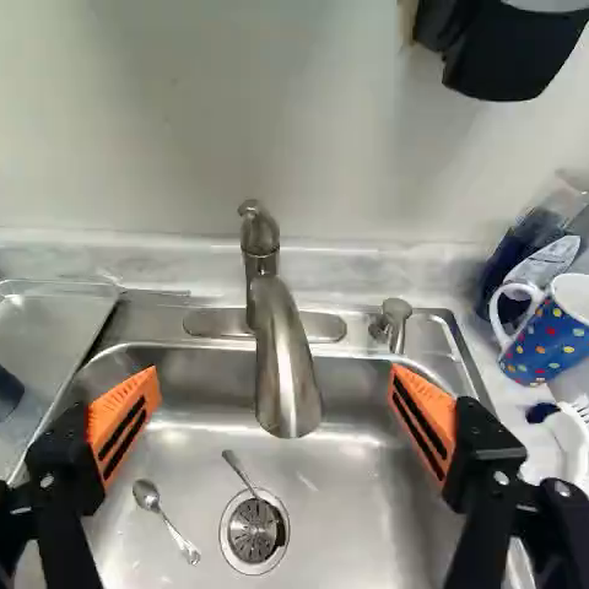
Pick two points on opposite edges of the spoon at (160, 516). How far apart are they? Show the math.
Actual size ≈ 16.1 cm
Endpoints: (136, 480), (193, 565)
Size in the image = √((193 − 136)² + (565 − 480)²) = 102 px
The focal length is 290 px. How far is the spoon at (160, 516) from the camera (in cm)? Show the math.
Distance from the camera = focal length × actual size / size in the image = 290 × 16.1 / 102 = 45.8 cm
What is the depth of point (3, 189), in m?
0.445
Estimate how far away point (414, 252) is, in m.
0.456
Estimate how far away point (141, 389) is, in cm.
16.1
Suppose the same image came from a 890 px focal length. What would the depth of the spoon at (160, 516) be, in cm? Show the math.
Distance from the camera = focal length × actual size / size in the image = 890 × 16.1 / 102 = 140.5 cm
